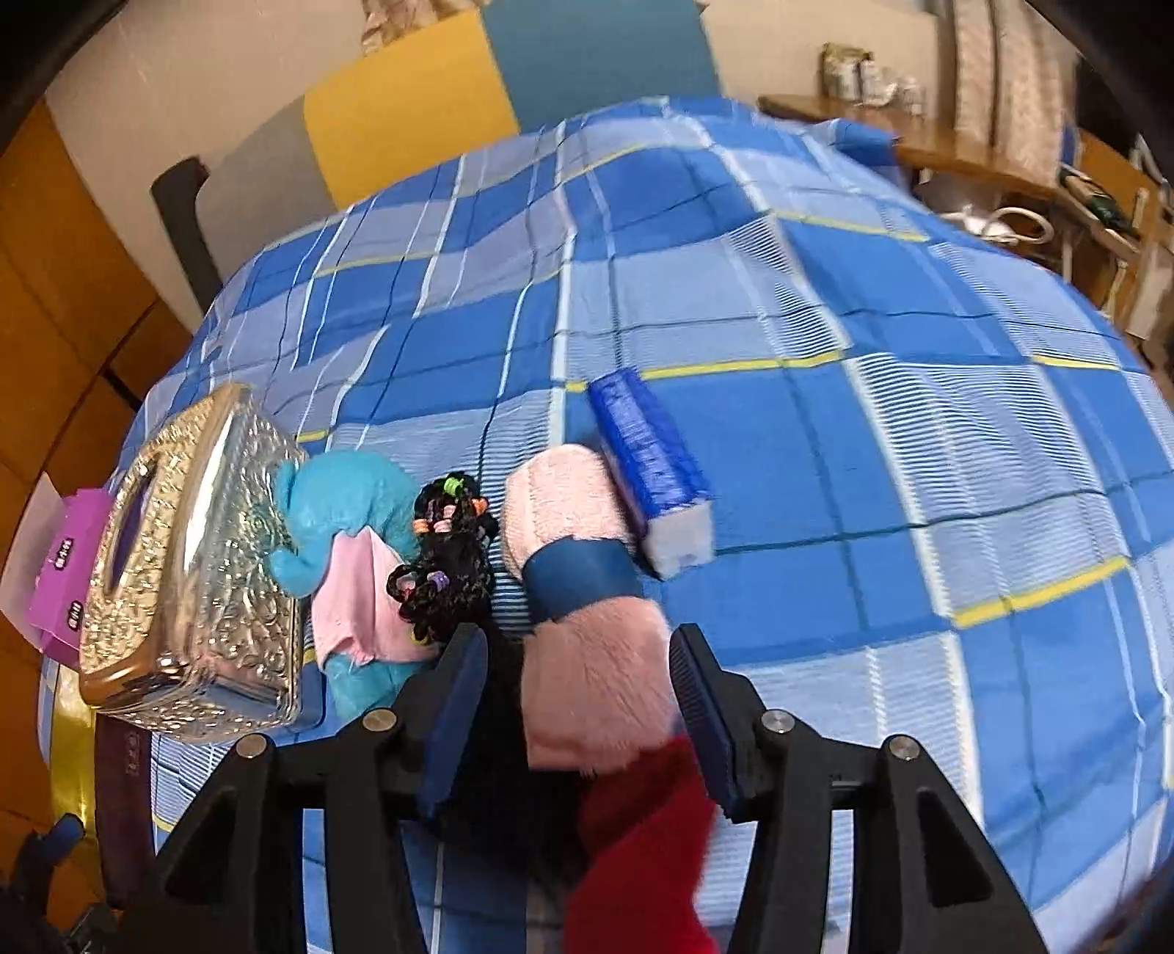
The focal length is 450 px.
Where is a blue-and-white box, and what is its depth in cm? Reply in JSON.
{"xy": [646, 456], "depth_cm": 15.6}
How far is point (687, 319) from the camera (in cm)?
26.4
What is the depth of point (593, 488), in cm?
17.4
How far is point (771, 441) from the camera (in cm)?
20.5
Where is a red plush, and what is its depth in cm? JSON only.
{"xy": [646, 829], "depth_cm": 10.6}
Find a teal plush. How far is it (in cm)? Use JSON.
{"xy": [344, 500], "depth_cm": 17.6}
